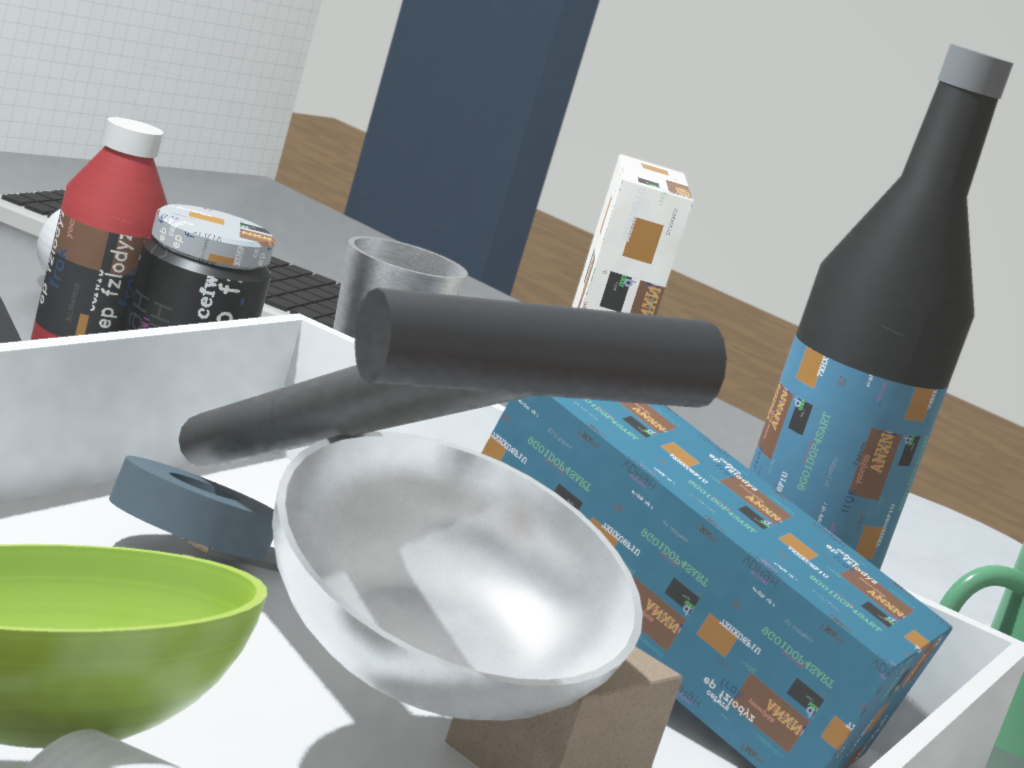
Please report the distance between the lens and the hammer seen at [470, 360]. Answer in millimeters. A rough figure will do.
The hammer seen at [470, 360] sits about 519 millimeters away.

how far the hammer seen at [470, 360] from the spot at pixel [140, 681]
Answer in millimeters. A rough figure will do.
Just about 126 millimeters.

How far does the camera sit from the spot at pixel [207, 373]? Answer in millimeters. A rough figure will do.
The camera is 888 millimeters from the spot at pixel [207, 373].

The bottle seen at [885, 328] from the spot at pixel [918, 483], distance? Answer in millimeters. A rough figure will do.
I get 3568 millimeters.

